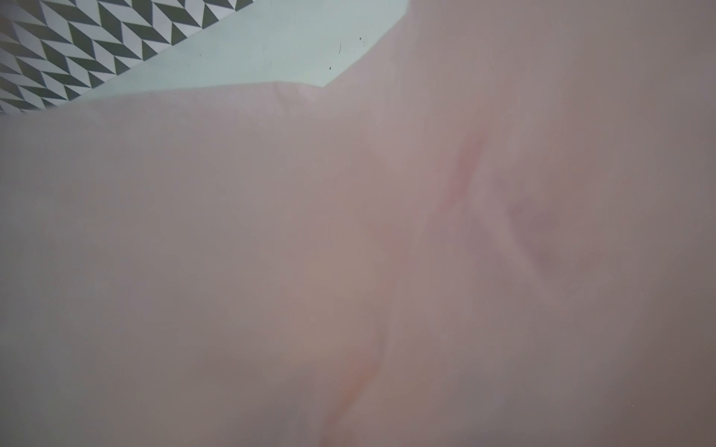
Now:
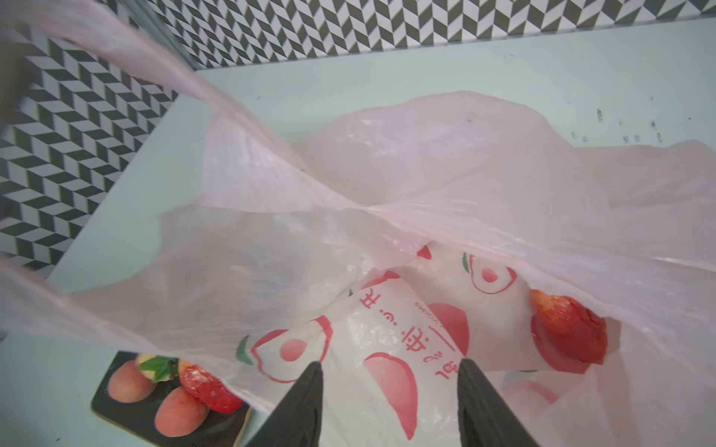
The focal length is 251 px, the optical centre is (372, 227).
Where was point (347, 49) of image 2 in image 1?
[169, 42]
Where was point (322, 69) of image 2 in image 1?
[141, 89]
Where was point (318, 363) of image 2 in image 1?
moved
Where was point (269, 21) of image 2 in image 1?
out of view
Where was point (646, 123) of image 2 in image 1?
out of view
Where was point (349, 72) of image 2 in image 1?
[179, 80]
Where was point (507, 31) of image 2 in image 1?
out of view
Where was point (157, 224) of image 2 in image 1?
out of view
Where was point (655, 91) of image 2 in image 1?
out of view
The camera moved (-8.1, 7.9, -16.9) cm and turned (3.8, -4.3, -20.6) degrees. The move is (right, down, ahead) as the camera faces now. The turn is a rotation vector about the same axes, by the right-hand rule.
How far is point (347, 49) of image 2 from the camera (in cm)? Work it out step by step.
Match in image 1: (169, 42)
Lens distortion: small, but non-square pixels can throw off triangulation
Estimated depth ≈ 48.6 cm
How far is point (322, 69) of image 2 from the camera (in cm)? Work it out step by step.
Match in image 1: (141, 89)
Lens distortion: small, but non-square pixels can throw off triangulation
Estimated depth ≈ 48.6 cm
